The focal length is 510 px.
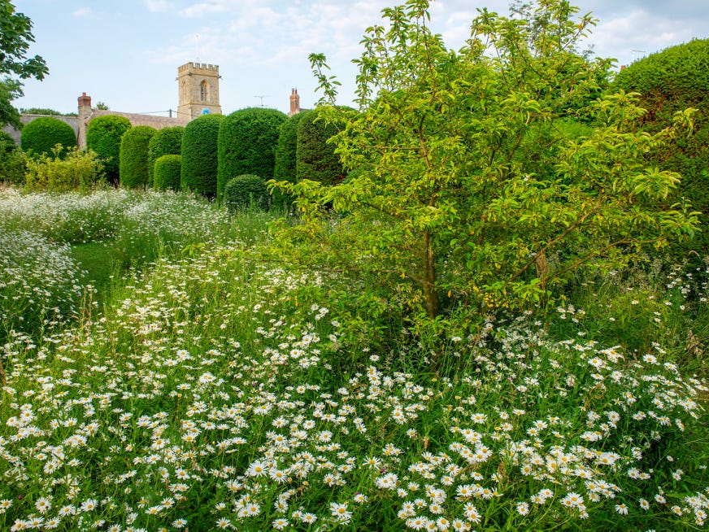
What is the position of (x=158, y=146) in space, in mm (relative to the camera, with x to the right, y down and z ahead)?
(-7041, -4299, 18169)

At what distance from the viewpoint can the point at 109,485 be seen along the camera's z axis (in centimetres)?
235

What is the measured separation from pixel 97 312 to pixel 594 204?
4651 millimetres

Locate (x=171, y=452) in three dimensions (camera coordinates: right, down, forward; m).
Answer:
(-0.82, 0.84, 2.28)

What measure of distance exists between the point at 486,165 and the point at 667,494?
7.38 feet

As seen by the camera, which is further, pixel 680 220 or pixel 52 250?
pixel 52 250

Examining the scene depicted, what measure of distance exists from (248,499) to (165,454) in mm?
489

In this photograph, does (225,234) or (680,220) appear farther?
(225,234)

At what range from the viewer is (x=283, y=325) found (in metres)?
4.32

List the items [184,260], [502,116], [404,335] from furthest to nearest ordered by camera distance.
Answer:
[184,260]
[404,335]
[502,116]

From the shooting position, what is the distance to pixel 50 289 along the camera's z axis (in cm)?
585

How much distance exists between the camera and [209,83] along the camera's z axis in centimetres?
5340

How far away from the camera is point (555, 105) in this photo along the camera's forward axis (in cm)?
389

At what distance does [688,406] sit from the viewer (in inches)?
111

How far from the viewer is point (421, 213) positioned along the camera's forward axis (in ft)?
11.1

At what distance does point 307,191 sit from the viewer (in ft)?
12.1

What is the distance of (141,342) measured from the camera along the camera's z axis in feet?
13.4

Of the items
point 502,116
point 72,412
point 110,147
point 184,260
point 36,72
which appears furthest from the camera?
point 110,147

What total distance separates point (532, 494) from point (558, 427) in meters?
0.63

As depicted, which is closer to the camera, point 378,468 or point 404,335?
point 378,468

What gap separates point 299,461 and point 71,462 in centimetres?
100

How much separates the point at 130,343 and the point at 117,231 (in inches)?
239

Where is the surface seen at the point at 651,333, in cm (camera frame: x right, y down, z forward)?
(238, 55, 419)
